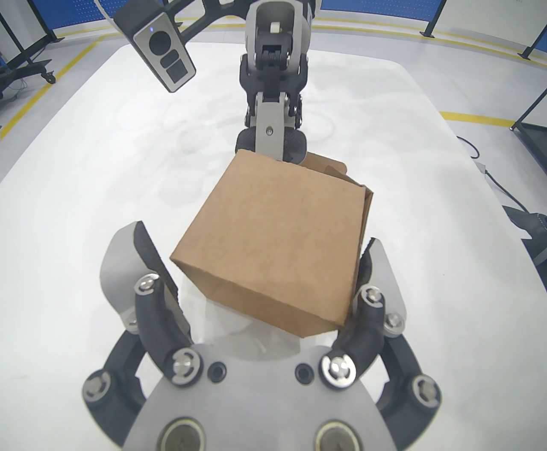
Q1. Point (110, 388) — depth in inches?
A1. 2.4

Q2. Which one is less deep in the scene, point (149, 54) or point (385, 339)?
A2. point (385, 339)

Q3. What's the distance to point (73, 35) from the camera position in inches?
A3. 85.8

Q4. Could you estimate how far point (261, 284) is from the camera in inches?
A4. 3.5

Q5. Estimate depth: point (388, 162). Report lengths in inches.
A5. 9.8

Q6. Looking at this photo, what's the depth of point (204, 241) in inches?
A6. 3.9

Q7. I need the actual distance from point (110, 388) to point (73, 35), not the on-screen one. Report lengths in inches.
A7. 155.2

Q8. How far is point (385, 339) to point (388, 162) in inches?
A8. 9.4

